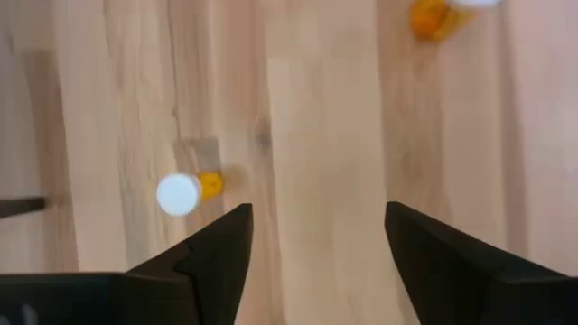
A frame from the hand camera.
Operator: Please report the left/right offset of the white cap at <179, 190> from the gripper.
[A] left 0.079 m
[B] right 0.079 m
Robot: [A] left 0.079 m
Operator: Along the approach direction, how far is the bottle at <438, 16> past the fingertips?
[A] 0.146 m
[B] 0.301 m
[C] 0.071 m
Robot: [A] 0.146 m
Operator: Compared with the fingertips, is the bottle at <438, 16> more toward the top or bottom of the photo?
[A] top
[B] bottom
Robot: [A] top
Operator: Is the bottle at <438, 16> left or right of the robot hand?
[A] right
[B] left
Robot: [A] right
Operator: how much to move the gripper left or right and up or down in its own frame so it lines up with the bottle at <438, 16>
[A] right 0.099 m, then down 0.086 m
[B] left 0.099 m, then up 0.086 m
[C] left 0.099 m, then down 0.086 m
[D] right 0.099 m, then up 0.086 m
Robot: [D] right 0.099 m, then up 0.086 m
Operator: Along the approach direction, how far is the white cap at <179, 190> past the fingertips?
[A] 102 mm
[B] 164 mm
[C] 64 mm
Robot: [C] 64 mm
